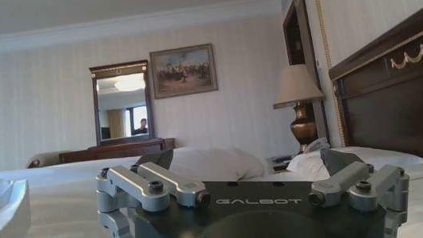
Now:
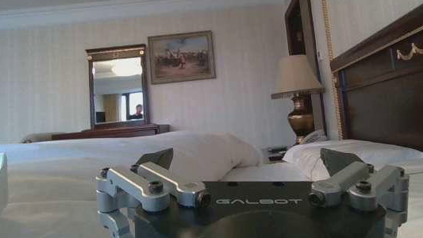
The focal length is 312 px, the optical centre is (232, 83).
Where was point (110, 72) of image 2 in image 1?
[114, 88]
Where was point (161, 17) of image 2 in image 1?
[162, 33]
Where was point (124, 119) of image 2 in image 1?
[129, 134]
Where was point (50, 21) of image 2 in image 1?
[53, 41]
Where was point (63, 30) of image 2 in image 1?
[66, 50]
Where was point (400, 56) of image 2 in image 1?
[394, 65]
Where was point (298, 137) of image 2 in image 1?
[301, 146]
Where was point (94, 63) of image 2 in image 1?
[98, 81]
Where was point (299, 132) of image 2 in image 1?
[302, 140]
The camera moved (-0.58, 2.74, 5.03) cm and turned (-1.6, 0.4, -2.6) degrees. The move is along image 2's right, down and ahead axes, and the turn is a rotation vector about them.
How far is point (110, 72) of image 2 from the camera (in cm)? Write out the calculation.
In image 1: (114, 88)
Lens distortion: small
Corrected for the turn = (114, 88) rotated by (1.6, -0.4, 2.6) degrees = (112, 74)
Parallax in x = 112 − 110 = 2 px, too small to triangulate
Estimated depth ≈ 377.9 cm
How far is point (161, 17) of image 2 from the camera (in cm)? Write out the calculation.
In image 1: (162, 33)
Lens distortion: small
Corrected for the turn = (162, 33) rotated by (1.6, -0.4, 2.6) degrees = (162, 21)
Parallax in y = 21 − 17 = 4 px, too small to triangulate
Estimated depth ≈ 387.7 cm
